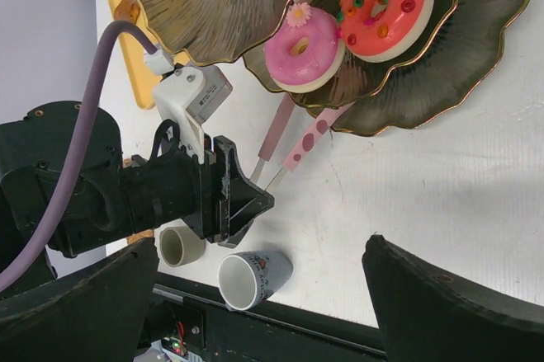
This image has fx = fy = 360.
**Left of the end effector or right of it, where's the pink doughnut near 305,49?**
Right

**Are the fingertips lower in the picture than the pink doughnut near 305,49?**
Yes

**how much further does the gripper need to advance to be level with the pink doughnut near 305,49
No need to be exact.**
193 millimeters

